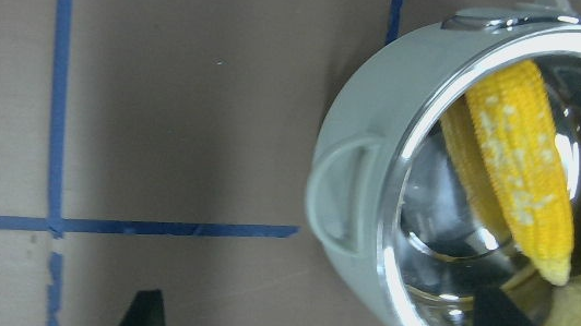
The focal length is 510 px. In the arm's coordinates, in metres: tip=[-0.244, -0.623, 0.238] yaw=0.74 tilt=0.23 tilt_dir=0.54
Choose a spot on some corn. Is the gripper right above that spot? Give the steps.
Corn: pixel (508, 104)
Spot straight below the gripper: (222, 148)
Offset right in the image: about 0.182 m
Offset up in the image: about 0.039 m
Image right, in the arm's axes = (cos(yaw), sin(yaw)) = (cos(0.74), sin(0.74)) = (0.738, 0.674)
Image up, in the arm's axes = (-sin(yaw), cos(yaw)) = (-0.674, 0.738)
Move = offset right * image right + offset up * image up = 0.182 * (0.738, 0.674) + 0.039 * (-0.674, 0.738) = (0.108, 0.151) m
New position = tip + move = (-0.244, -0.623) + (0.108, 0.151) = (-0.136, -0.472) m
Length of the move = sqrt(0.108^2 + 0.151^2) = 0.186 m
Lined up (within 0.02 m)? 0.186 >= 0.02, so no
